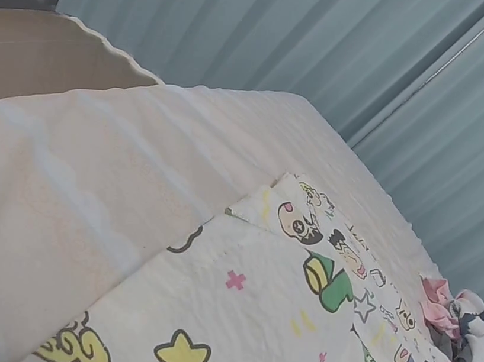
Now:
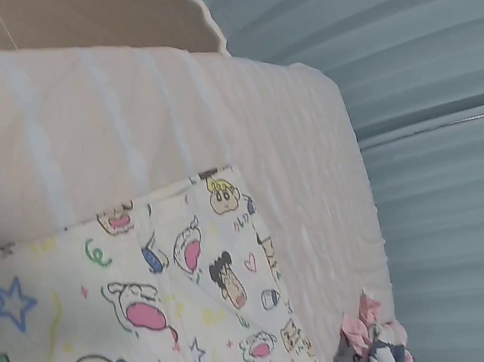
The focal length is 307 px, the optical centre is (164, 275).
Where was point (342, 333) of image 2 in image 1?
[428, 323]
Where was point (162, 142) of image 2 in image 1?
[194, 160]
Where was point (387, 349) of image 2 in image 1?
[478, 320]
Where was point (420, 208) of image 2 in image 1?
[429, 179]
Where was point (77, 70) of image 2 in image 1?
[79, 103]
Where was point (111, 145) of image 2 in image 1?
[145, 168]
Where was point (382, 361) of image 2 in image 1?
[479, 333]
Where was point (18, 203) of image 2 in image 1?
[53, 241]
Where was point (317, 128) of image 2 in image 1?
[312, 134]
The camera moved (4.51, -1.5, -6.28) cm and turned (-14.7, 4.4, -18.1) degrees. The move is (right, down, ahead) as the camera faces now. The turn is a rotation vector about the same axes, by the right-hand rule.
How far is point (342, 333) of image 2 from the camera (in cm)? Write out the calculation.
Match in image 1: (428, 323)
Lens distortion: too large to triangulate
Depth by eye ≈ 55.1 cm
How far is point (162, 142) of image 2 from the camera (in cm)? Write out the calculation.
Match in image 1: (194, 160)
Lens distortion: too large to triangulate
Depth by eye ≈ 27.0 cm
